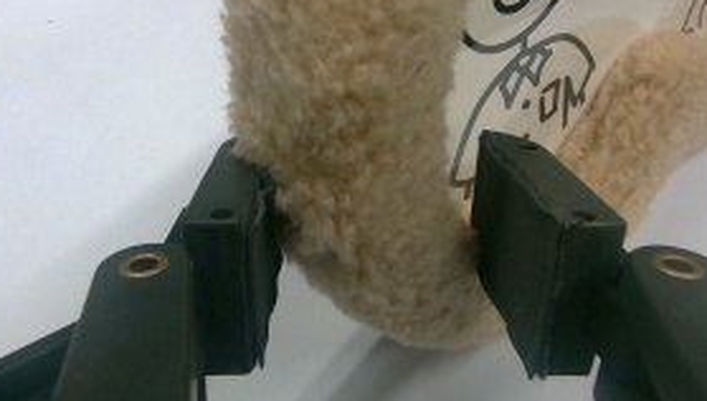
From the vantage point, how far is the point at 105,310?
0.206ft

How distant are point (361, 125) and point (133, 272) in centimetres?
3.6

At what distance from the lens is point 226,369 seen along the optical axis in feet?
0.264

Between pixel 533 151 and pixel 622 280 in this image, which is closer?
pixel 622 280

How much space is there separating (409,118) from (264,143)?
0.90 inches

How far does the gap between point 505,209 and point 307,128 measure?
0.112 feet

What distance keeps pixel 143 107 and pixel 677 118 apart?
0.149 metres

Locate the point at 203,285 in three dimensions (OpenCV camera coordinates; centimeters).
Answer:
(-2.1, 1.2, 7.5)

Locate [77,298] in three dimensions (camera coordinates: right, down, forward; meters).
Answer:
(-0.069, 0.024, 0.135)

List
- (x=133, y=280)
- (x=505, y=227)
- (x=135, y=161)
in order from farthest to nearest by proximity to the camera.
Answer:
(x=135, y=161) → (x=505, y=227) → (x=133, y=280)

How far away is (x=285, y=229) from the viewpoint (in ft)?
0.290

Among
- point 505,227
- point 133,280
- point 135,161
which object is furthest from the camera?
point 135,161

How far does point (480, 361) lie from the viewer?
128 mm

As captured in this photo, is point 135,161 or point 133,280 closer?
point 133,280

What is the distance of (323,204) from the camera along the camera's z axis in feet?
0.274

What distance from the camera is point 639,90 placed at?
0.398 ft

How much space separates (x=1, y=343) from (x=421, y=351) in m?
0.099

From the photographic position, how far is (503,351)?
13.0cm

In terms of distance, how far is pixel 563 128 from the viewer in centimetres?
12.3

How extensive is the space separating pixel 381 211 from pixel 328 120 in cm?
1.7

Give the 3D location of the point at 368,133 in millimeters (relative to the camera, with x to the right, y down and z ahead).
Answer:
(2, -9, 77)

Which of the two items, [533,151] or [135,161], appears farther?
[135,161]

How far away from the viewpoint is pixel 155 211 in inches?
5.93
